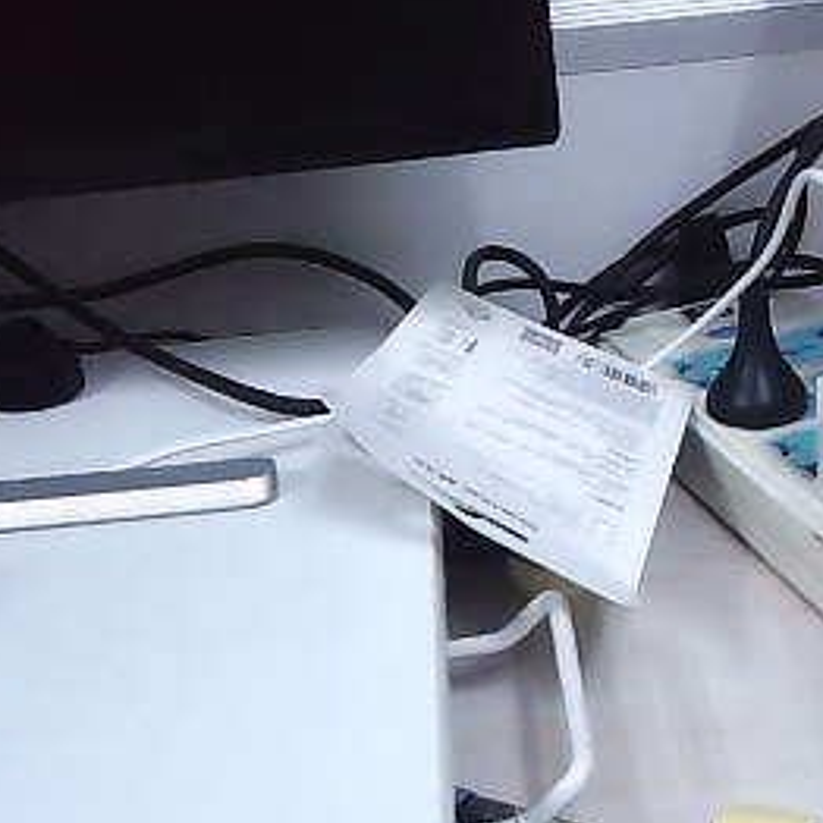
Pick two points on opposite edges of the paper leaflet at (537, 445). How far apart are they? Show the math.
True size ≈ 10.5 cm
Opposite edges: (355, 367), (661, 499)
Size in the image = √((661 - 355)² + (499 - 367)²) = 333 px
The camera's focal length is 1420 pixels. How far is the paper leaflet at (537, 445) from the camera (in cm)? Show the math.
Depth = focal length × true size / size in the image = 1420 × 10.5 / 333 = 44.8 cm
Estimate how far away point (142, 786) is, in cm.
31.5
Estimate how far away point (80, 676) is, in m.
0.356
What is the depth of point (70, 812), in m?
0.309
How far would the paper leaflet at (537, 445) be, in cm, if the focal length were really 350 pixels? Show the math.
Depth = focal length × true size / size in the image = 350 × 10.5 / 333 = 11.0 cm
